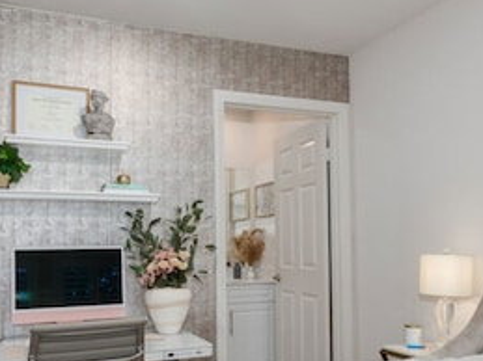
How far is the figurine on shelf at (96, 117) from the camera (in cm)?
314.5
